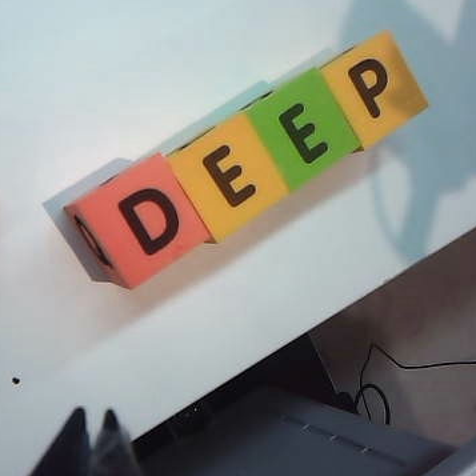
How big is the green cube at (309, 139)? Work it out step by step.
Actual size ≈ 5.0 cm
Endpoints: (280, 88), (326, 167)
Size in the image = √((326 - 280)² + (167 - 88)²) = 91 px
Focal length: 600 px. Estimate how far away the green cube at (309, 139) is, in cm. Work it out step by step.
Depth = focal length · actual size / size in the image = 600 · 5.0 / 91 = 33.0 cm
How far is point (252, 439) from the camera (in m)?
0.84
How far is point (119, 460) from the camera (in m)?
0.08
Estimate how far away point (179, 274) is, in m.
0.35
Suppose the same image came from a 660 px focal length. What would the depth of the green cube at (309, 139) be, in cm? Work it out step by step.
Depth = focal length · actual size / size in the image = 660 · 5.0 / 91 = 36.3 cm
